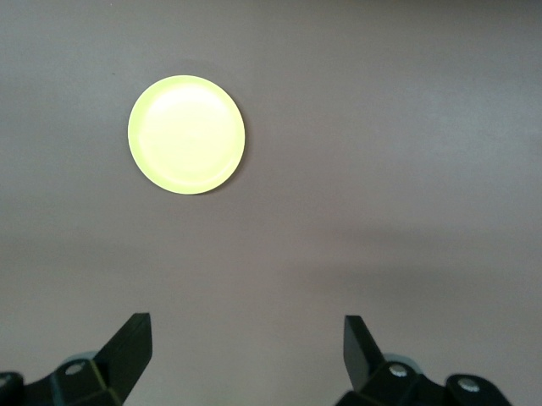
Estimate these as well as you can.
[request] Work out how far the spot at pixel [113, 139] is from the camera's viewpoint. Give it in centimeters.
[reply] 53.0 cm
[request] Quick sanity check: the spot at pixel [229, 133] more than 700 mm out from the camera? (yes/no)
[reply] no
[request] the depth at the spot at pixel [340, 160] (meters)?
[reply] 0.540 m
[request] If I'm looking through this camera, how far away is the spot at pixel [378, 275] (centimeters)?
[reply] 57.4 cm
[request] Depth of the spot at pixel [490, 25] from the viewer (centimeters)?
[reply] 50.7 cm
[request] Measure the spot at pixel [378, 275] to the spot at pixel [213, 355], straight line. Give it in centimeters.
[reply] 33.2 cm
